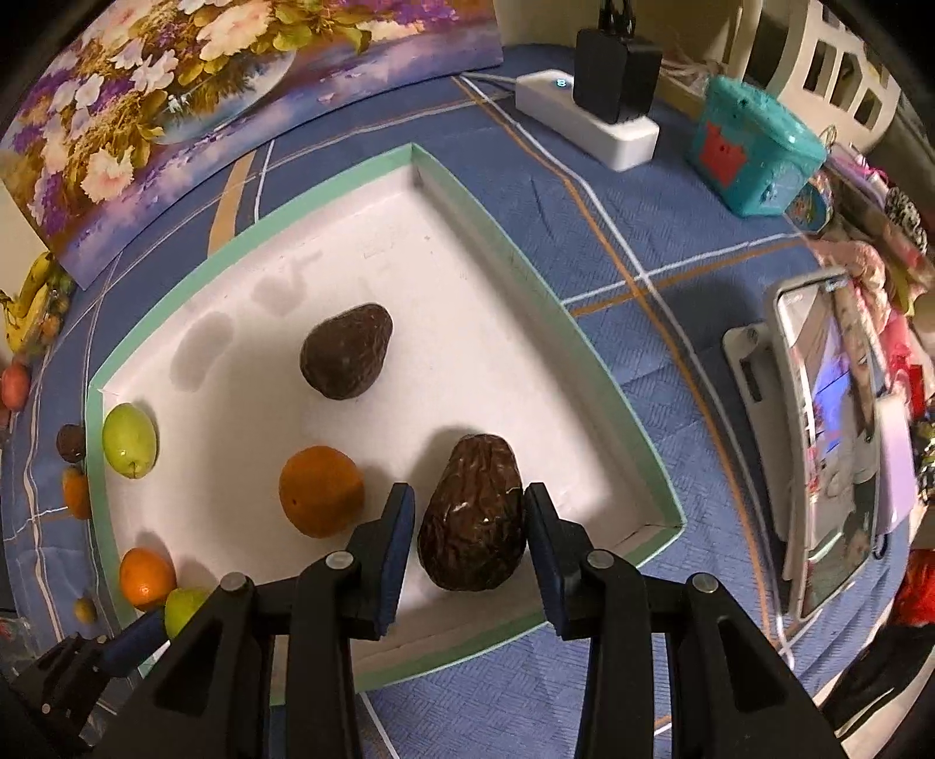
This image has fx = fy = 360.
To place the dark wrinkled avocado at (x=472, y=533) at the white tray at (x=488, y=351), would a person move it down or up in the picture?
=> up
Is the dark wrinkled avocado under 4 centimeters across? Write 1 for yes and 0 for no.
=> 1
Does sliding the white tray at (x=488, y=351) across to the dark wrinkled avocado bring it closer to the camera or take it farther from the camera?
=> closer
